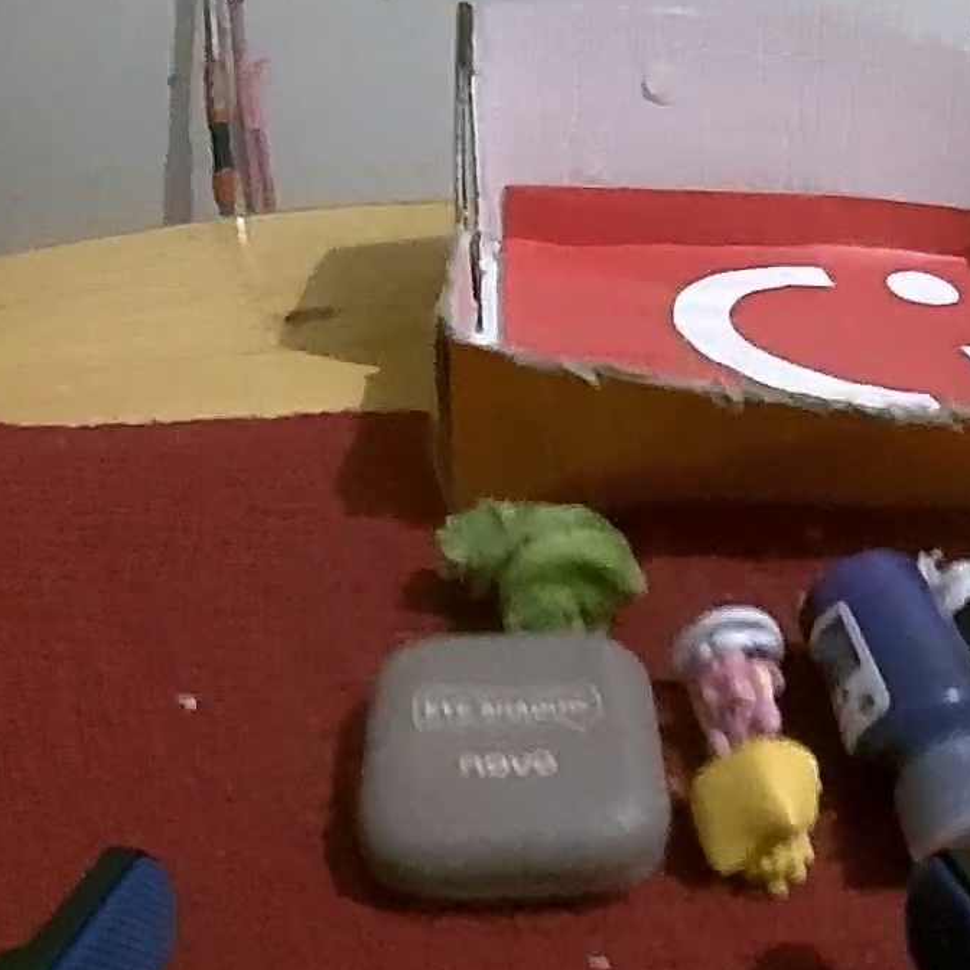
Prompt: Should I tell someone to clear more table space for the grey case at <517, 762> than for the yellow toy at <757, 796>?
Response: yes

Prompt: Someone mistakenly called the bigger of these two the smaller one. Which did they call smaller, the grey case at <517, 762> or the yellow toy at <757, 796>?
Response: the grey case

